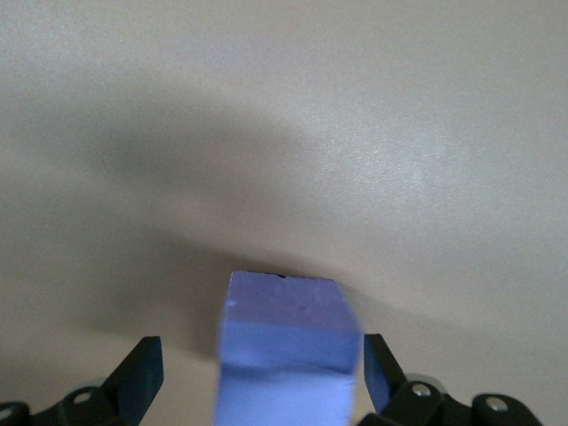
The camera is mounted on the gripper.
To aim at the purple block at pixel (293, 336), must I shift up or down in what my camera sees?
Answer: up
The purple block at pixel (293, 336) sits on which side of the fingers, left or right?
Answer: right
